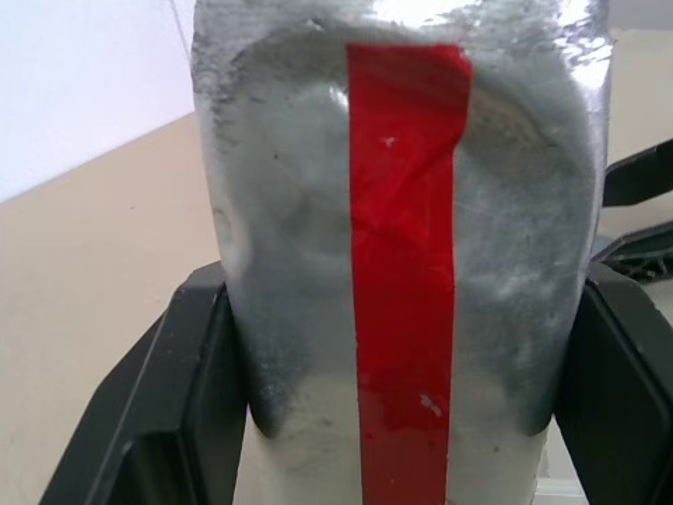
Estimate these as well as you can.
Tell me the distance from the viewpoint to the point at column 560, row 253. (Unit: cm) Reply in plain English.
6.3 centimetres or so.

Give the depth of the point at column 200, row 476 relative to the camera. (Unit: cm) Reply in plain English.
It's roughly 6.3 centimetres from the lens.

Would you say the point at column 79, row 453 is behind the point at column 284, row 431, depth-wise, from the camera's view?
No

